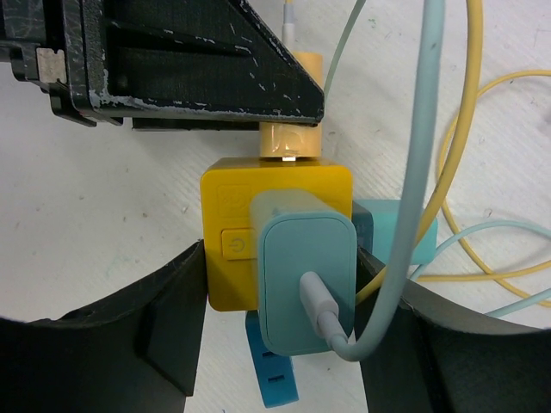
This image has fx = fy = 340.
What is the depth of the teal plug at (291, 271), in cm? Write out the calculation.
Real size ~ 3.1 cm
Opposite edges: (256, 274), (356, 268)
Size in pixels = sqrt((356 - 256)**2 + (274 - 268)**2) = 100 px
Depth = focal length * real size / size in pixels = 340 * 3.1 / 100 = 10.5 cm
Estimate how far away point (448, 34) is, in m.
0.19
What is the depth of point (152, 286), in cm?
9.5
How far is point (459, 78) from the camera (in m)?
0.19
